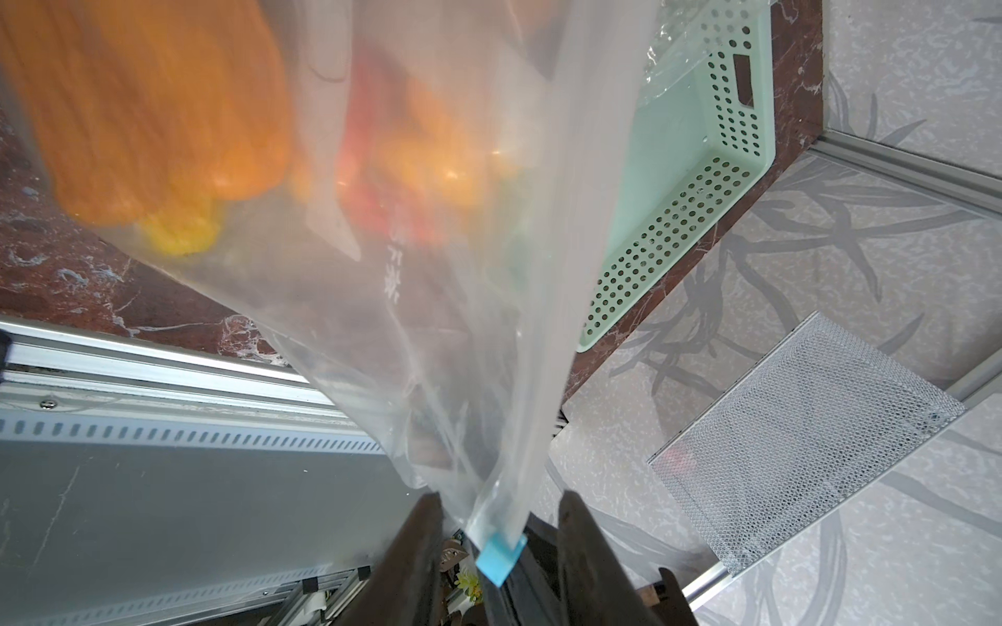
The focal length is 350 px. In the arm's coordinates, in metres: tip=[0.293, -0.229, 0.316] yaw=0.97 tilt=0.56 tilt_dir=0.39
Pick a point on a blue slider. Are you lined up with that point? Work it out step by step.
Blue slider: at (499, 562)
Where the gripper would land: (328, 138)
Offset right in the picture ≈ -0.004 m
Offset up in the picture ≈ -0.021 m
Picture right, in the arm's axes = (cos(yaw), sin(yaw)) = (cos(0.97), sin(0.97)) = (0.565, 0.825)
Picture up, in the arm's axes = (-sin(yaw), cos(yaw)) = (-0.825, 0.565)
Move = offset right × picture right + offset up × picture up = -0.004 × (0.565, 0.825) + (-0.021) × (-0.825, 0.565) = (0.015, -0.015) m
Target = tip + move = (0.293, -0.229) + (0.015, -0.015) = (0.308, -0.244) m
Length of the move = √(0.015² + (-0.015)²) = 0.021 m
Lined up (within 0.02 m)? 0.021 ≥ 0.02, so no
